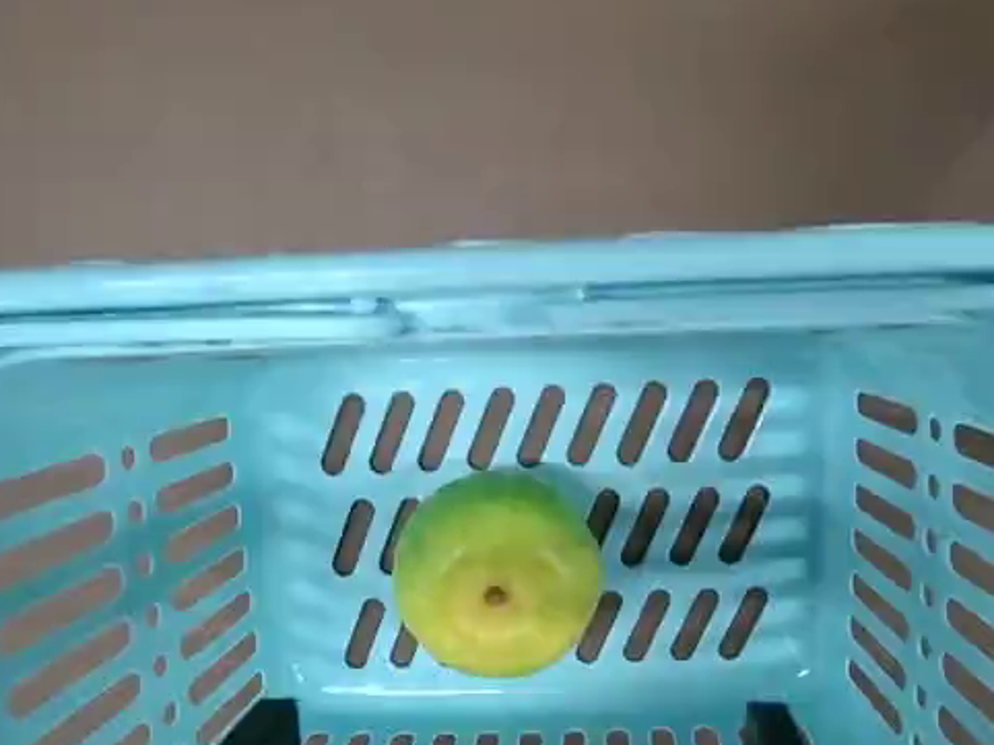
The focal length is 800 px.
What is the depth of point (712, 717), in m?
0.360
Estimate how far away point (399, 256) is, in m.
0.162
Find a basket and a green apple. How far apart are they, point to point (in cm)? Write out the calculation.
Basket: pixel (731, 261), depth ≈ 15.7 cm
Green apple: pixel (500, 576), depth ≈ 29.4 cm
Difference across the image ≈ 10.0 cm
Depth difference = 29.4 - 15.7 = 13.7 cm
Straight-line distance = sqrt(difference across the image^2 + depth difference^2) = sqrt(10.0^2 + 13.7^2) = 17.0 cm
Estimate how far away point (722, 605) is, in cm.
36.3
